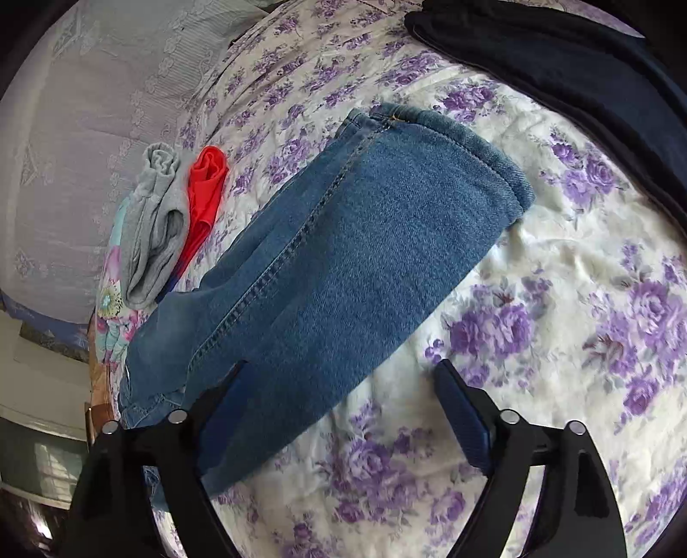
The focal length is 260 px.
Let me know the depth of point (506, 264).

approximately 10.7 centimetres

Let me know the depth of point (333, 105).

approximately 23.2 centimetres

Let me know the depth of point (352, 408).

approximately 13.8 centimetres

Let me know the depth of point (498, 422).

approximately 6.5 centimetres

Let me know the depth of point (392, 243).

approximately 11.4 centimetres

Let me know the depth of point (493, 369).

approximately 10.0 centimetres

